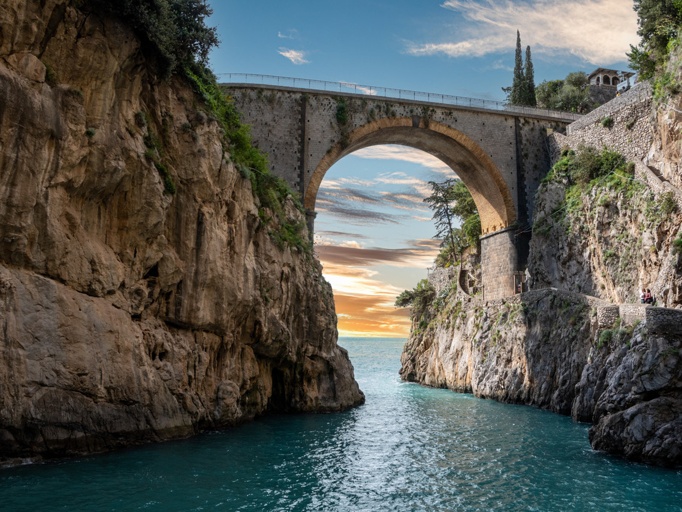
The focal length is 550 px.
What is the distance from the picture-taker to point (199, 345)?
55.6 feet

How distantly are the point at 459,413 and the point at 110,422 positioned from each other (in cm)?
1477

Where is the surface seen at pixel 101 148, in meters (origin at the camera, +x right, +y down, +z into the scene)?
(-5.98, -2.69, 13.81)

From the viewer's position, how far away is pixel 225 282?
17.5 m

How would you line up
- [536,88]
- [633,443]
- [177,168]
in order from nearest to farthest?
1. [633,443]
2. [177,168]
3. [536,88]

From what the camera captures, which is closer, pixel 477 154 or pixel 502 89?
pixel 477 154

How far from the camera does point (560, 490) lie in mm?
11859

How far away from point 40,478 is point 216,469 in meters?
3.56

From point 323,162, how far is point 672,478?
2059cm

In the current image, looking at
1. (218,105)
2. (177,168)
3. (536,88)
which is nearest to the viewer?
(177,168)

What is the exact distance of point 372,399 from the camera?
28.0 meters

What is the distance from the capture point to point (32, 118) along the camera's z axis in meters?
12.1

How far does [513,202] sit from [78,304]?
2481cm

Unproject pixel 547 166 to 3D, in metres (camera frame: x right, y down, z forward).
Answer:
(12.08, -5.24, 32.34)

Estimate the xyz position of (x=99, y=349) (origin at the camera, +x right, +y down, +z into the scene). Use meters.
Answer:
(-5.75, 2.22, 13.16)

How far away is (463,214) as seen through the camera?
4384 cm

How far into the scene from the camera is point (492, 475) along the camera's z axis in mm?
13227

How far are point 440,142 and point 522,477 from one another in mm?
22203

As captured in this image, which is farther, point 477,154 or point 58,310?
point 477,154

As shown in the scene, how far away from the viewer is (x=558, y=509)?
10680mm

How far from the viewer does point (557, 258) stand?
28.4 meters

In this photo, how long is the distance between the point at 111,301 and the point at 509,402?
1926cm

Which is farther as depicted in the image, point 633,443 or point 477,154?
point 477,154
